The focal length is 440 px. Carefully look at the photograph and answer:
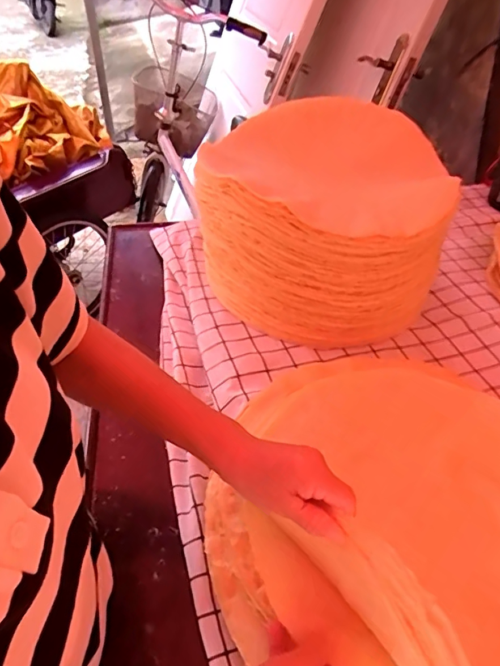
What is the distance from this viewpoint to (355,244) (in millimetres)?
505

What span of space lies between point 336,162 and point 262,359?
13.58 inches

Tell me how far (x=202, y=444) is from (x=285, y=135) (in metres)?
0.558

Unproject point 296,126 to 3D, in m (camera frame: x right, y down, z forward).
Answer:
(0.076, -0.340, 0.727)

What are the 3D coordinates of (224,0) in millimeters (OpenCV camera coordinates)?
(-127, -1640, 2176)

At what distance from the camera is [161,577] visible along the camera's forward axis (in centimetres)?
45.1

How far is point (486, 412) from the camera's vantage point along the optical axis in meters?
0.513

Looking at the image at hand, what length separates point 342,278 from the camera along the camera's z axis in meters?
0.548

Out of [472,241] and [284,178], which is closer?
[284,178]

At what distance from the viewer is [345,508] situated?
1.148ft

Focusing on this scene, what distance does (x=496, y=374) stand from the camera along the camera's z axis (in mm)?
618

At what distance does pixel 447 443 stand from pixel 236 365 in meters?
0.277

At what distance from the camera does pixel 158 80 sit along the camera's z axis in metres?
2.329

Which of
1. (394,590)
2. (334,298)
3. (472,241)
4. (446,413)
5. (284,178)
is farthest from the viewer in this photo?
(472,241)

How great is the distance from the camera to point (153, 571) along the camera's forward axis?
0.456 m

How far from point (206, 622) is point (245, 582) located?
0.194ft

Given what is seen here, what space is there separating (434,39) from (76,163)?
1.330 m

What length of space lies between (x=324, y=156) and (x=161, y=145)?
1.152 m

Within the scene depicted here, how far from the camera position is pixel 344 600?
37.5 cm

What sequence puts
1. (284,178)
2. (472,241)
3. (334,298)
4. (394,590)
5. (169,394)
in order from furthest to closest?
(472,241) → (284,178) → (334,298) → (169,394) → (394,590)

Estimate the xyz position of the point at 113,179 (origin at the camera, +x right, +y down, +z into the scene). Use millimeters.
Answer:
(-520, -583, 1676)

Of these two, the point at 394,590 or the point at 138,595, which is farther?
the point at 138,595
